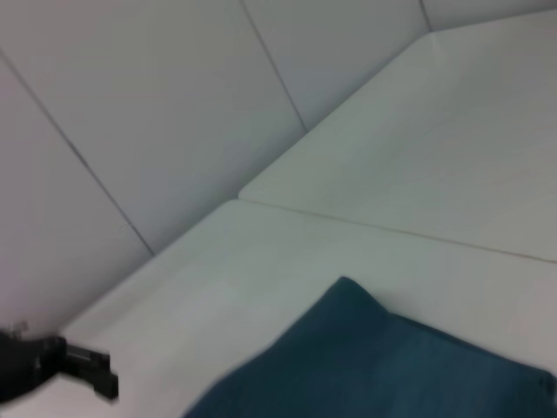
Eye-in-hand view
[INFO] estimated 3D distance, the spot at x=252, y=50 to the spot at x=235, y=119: 13 centimeters.
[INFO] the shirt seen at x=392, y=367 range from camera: 47 centimeters.
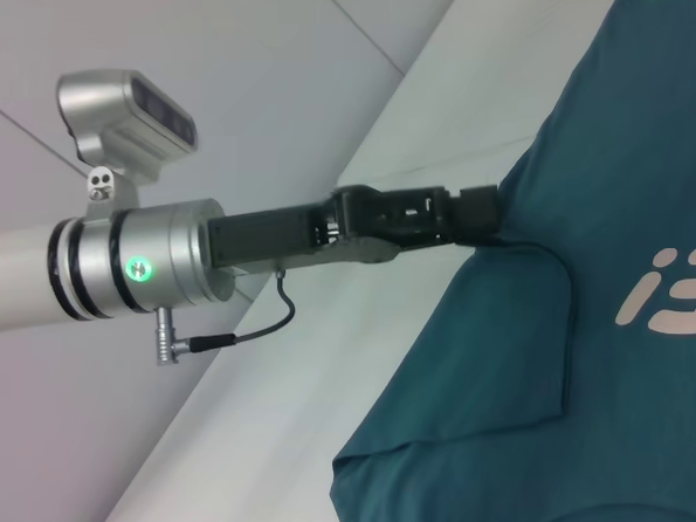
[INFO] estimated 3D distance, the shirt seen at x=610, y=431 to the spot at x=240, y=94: 72 centimeters.
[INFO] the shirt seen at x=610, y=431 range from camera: 35 centimeters.
